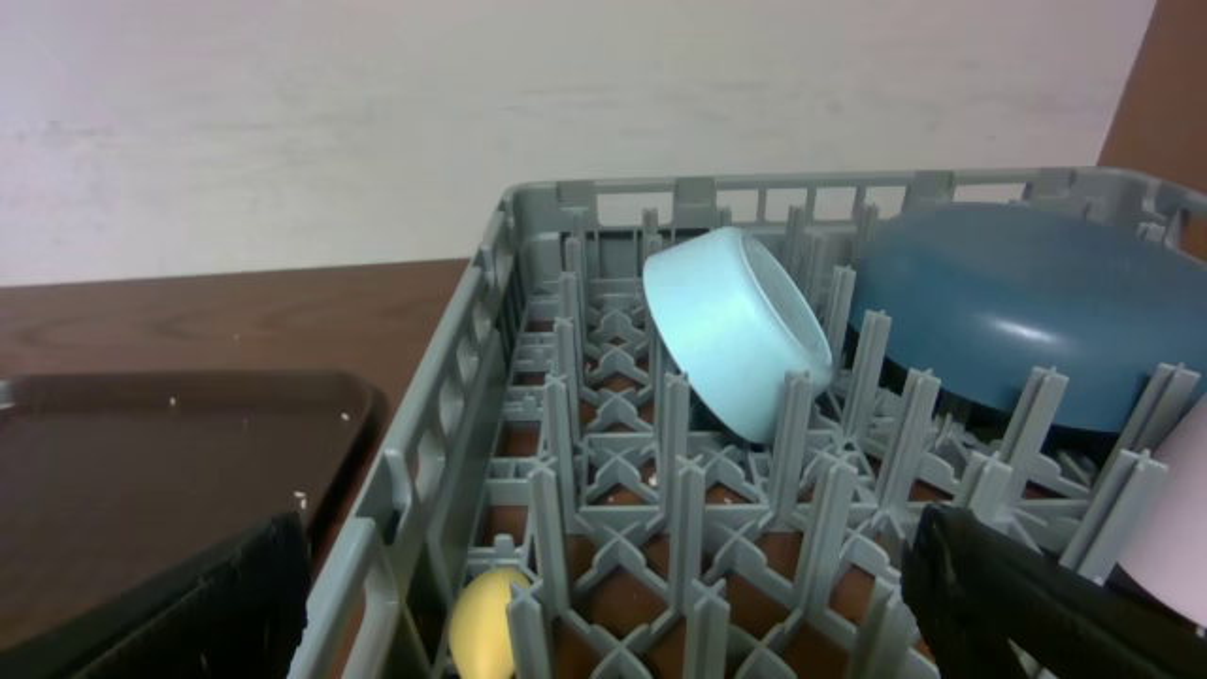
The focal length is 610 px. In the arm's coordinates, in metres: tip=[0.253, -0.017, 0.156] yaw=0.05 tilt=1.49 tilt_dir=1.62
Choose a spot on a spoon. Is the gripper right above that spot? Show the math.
Spoon: pixel (489, 621)
Where the gripper would land: below the image
Offset right in the image ≈ -0.050 m
Offset up in the image ≈ 0.085 m
Image right, in the arm's axes = (cos(yaw), sin(yaw)) = (cos(0.05), sin(0.05)) = (0.999, 0.050)
Image up, in the arm's axes = (-sin(yaw), cos(yaw)) = (-0.050, 0.999)
Move = offset right * image right + offset up * image up = -0.050 * (0.999, 0.050) + 0.085 * (-0.050, 0.999) = (-0.054, 0.082) m
New position = tip + move = (0.253, -0.017) + (-0.054, 0.082) = (0.199, 0.065) m
Length of the move = sqrt((-0.054)^2 + 0.082^2) = 0.098 m
Lined up (within 0.02 m)? 0.098 >= 0.02, so no
